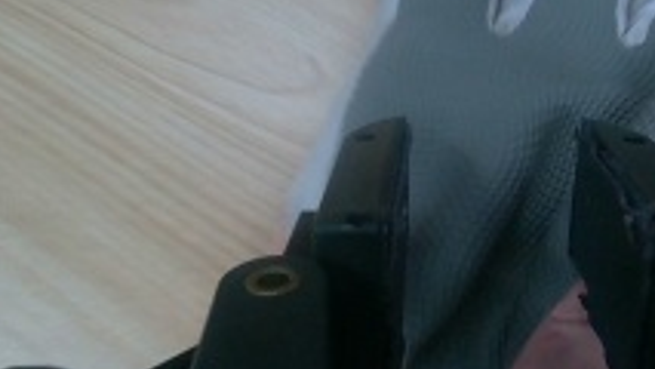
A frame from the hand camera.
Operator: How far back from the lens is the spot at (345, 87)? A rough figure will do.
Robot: 6 inches
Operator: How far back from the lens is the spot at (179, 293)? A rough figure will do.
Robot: 6 inches
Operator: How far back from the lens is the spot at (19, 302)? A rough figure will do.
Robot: 6 inches
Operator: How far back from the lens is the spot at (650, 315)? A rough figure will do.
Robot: 3 inches
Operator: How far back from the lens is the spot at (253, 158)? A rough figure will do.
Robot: 6 inches
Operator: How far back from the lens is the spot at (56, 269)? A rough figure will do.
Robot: 6 inches
